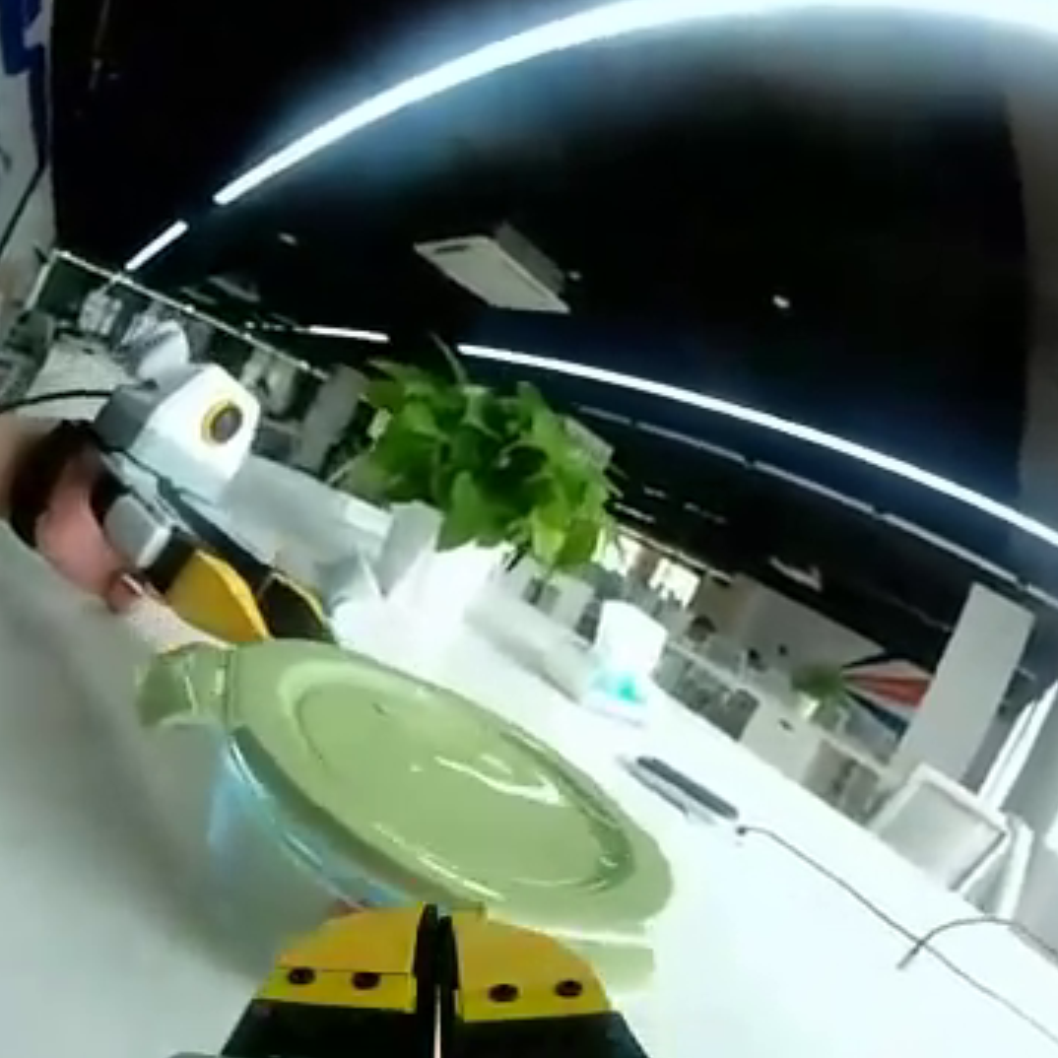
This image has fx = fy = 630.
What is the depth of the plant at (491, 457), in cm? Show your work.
Real size ~ 27.8 cm
Endpoints: (379, 436), (609, 480)
Size in the image = sqrt((609 - 379)**2 + (480 - 436)**2) = 234 px
Distance from the camera = focal length * real size / size in the image = 630 * 27.8 / 234 = 74.8 cm
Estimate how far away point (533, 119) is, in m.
2.310
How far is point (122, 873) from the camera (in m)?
0.174
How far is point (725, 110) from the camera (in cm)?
167.3
